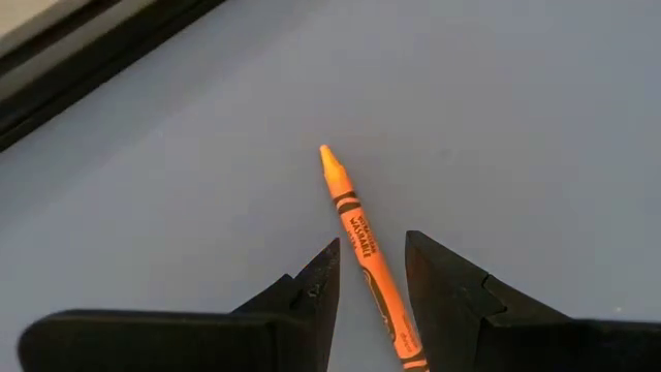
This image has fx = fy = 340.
Q1. Find the real distance, not the image one, between the lone orange crayon at (x=362, y=240) and the spot at pixel (x=406, y=337). Reply in plain English.
A1. Measured in 3D, the distance from the lone orange crayon at (x=362, y=240) to the spot at pixel (x=406, y=337) is 1.4 inches.

Q2. I'm checking: the lone orange crayon at (x=362, y=240) further than 3.6 inches from the camera? Yes or no?
A2. yes

Q3. What distance is there between the spot at pixel (x=307, y=229) and the spot at pixel (x=436, y=181)? Reply in plain English.
A3. distance from the spot at pixel (x=307, y=229) to the spot at pixel (x=436, y=181) is roughly 2.1 inches

Q4. Is it more than 8 inches from the camera to the spot at pixel (x=406, y=337)? Yes or no?
A4. no

